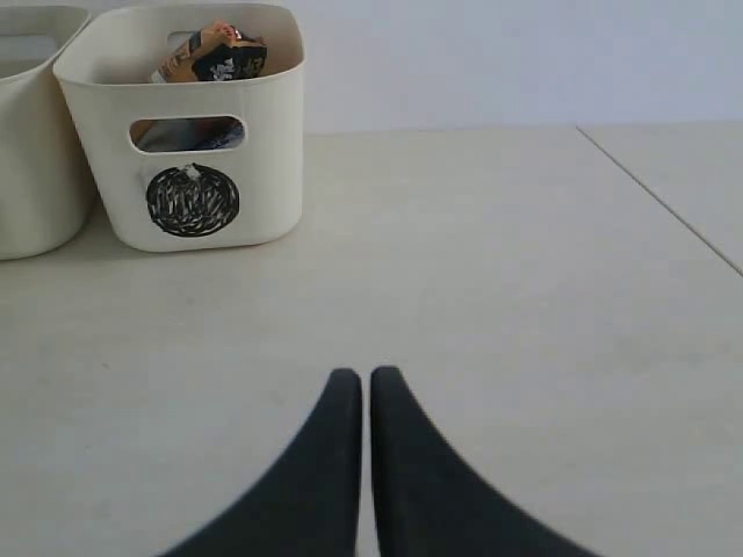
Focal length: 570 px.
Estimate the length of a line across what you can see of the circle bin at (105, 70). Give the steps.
Actual size ≈ 15.7 cm
Edges: (78, 131), (302, 123)
Size in the image = √((302 − 78)² + (131 − 123)²) = 224 px
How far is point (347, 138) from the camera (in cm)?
66.1
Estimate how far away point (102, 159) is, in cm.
41.2
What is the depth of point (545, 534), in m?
0.063
